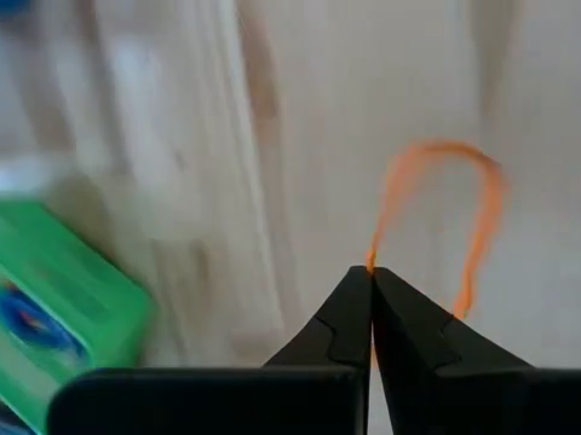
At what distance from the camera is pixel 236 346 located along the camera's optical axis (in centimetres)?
24.2

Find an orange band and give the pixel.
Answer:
(482,232)

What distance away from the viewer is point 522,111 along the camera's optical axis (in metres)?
0.137

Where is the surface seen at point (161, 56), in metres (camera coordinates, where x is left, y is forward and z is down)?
(0.065, 0.207, -0.082)

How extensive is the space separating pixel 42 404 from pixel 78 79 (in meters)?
0.219

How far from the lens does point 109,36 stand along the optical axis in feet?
0.718

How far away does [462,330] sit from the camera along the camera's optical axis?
0.066m

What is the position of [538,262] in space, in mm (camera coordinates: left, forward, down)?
(-100, 148, 18)

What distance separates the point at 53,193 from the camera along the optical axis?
0.924 feet

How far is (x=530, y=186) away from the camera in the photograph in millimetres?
142

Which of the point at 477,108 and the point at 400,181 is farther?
the point at 400,181

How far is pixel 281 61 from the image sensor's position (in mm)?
177

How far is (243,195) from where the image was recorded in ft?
0.681

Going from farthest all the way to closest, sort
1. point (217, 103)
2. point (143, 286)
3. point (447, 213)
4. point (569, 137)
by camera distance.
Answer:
point (143, 286)
point (217, 103)
point (447, 213)
point (569, 137)

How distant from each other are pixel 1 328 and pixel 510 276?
0.346 meters

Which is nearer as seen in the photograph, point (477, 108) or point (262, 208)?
point (477, 108)

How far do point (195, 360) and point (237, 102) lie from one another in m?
0.171

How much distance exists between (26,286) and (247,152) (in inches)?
5.60
